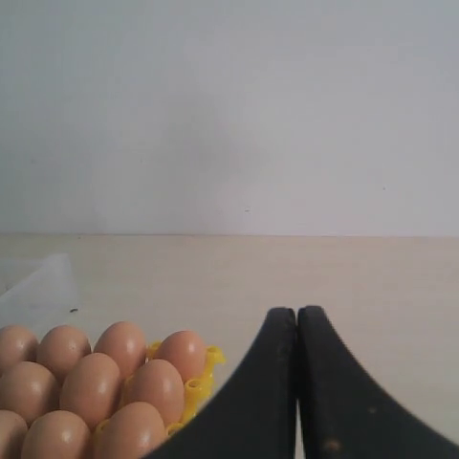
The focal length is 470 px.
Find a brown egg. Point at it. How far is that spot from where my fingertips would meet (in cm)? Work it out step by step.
Where the fingertips would meet: pixel (295, 343), depth ≈ 12.0 cm
Brown egg: pixel (92, 386), depth ≈ 34.7 cm
Ahead = object depth - fingertip depth = 34.7 - 12.0 = 22.7 cm
Right of the fingertips ≈ -14.5 cm
Down from the fingertips ≈ 9.5 cm
Distance = √(ahead² + right² + down²) = √(22.7² + (-14.5)² + 9.5²) = 28.6 cm
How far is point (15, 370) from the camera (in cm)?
35.7
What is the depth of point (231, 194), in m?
0.712
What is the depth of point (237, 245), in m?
0.712
